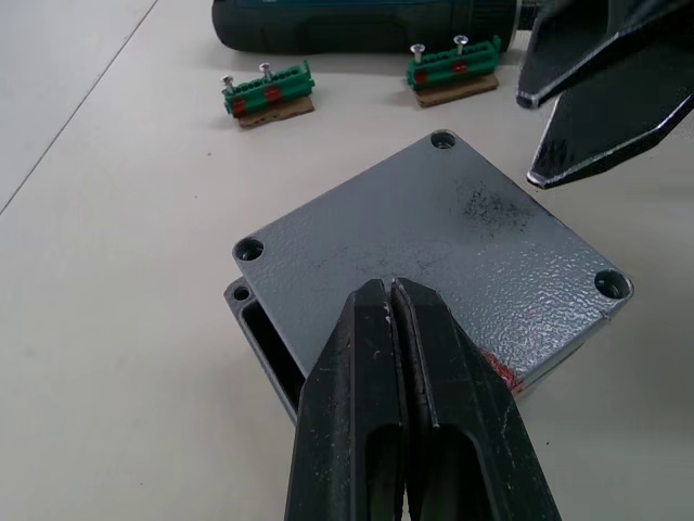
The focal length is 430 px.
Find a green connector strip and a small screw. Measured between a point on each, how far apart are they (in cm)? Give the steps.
Green connector strip: pixel (445, 67), depth ≈ 20.4 cm
Small screw: pixel (418, 48), depth ≈ 19.8 cm
Gap across the image ≈ 1.5 cm
Depth gap = 20.4 - 19.8 = 0.6 cm
Distance = sqrt(gap across the image^2 + depth gap^2) = sqrt(1.5^2 + 0.6^2) = 1.6 cm
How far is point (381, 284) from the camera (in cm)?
9.2
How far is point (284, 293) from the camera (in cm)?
11.0
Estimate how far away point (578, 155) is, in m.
0.102
